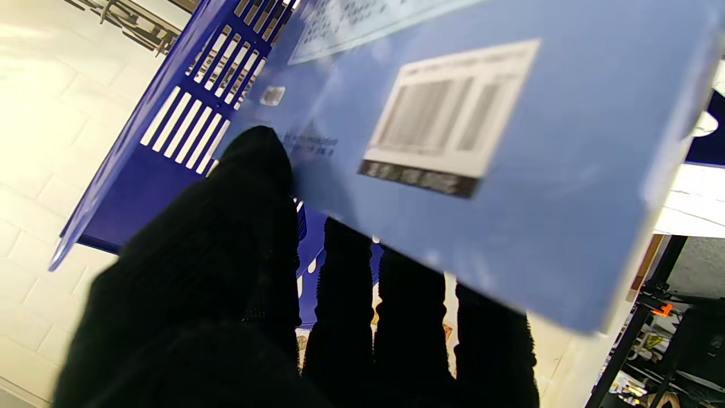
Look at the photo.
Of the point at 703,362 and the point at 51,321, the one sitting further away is the point at 703,362.
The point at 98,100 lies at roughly 19.5 inches from the camera.
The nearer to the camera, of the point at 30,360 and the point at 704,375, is the point at 30,360.
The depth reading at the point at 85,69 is 19.5 inches.
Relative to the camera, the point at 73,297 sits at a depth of 19.2 inches.
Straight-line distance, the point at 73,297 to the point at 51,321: 2.1 inches.
